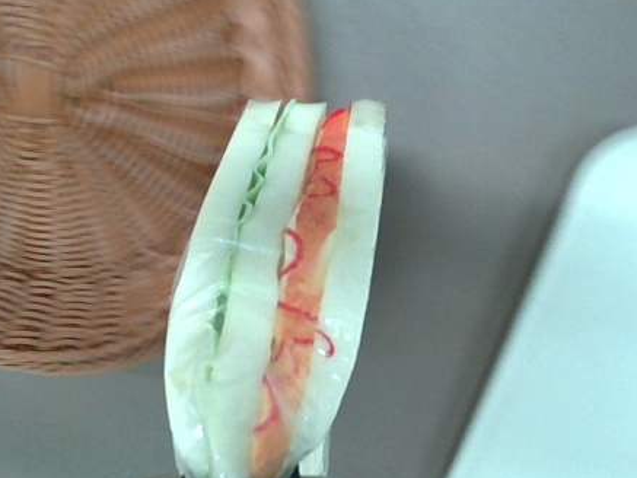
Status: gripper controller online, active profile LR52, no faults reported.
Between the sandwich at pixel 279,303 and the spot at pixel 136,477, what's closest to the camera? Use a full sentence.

Of the sandwich at pixel 279,303 and the spot at pixel 136,477, the lower depth value goes to the sandwich at pixel 279,303.

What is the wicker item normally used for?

Holding or carrying things

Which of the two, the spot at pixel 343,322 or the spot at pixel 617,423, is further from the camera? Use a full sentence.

When the spot at pixel 343,322 and the spot at pixel 617,423 are compared by camera distance, the farther is the spot at pixel 617,423.

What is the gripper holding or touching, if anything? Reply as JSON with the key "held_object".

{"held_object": "sandwich"}

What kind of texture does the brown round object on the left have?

It has a woven texture, with strands running in and out around its centre.

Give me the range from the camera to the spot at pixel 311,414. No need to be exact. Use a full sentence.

In this image, the depth of the spot at pixel 311,414 is roughly 0.13 meters.

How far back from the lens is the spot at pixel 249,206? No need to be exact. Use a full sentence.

The distance between the lens and the spot at pixel 249,206 is 0.15 meters.

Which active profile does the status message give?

LR52

